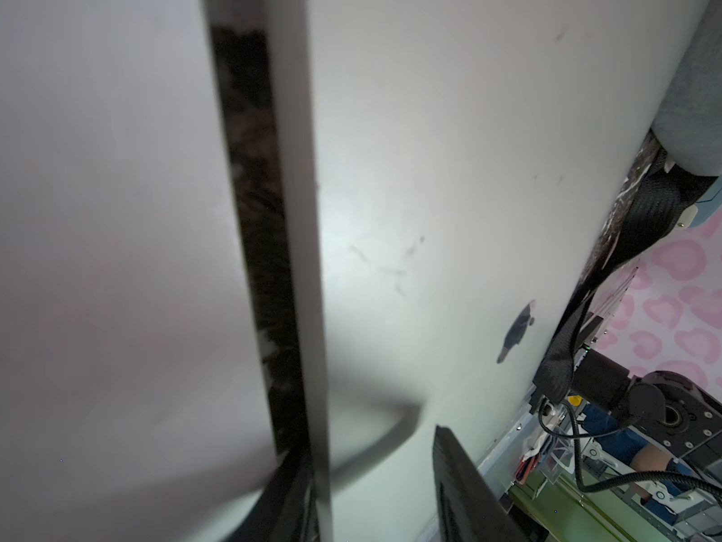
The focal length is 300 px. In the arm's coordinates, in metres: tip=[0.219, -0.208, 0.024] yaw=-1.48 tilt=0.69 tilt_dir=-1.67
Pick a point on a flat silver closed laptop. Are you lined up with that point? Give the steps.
Flat silver closed laptop: at (444, 188)
Going straight down, the gripper lands at: (373, 438)
Error right in the picture ≈ 0.016 m
Error up in the picture ≈ 0.074 m
Picture right, in the arm's axes = (cos(yaw), sin(yaw)) = (cos(-1.48), sin(-1.48)) = (0.091, -0.996)
Picture up, in the arm's axes = (-sin(yaw), cos(yaw)) = (0.996, 0.091)
Move = error right × picture right + error up × picture up = 0.016 × (0.091, -0.996) + 0.074 × (0.996, 0.091) = (0.075, -0.009) m
Goal = tip + move = (0.219, -0.208) + (0.075, -0.009) = (0.294, -0.217) m
Distance to move = √(0.075² + (-0.009)²) = 0.076 m
Lined up (within 0.02 m)? 0.076 ≥ 0.02, so no
